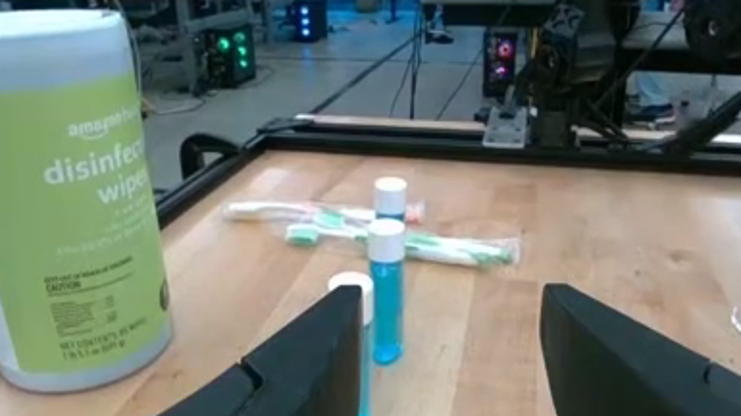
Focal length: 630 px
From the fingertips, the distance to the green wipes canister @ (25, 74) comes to 29.2cm.
